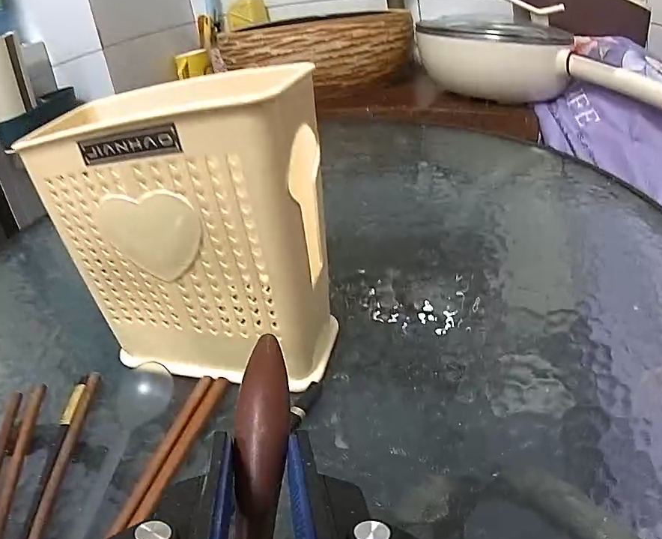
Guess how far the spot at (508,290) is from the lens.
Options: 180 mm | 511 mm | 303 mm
303 mm
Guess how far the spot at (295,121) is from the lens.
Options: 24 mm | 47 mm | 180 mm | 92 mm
180 mm
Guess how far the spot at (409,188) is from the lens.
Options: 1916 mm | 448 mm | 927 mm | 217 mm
448 mm
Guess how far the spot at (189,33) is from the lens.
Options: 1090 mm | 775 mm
1090 mm
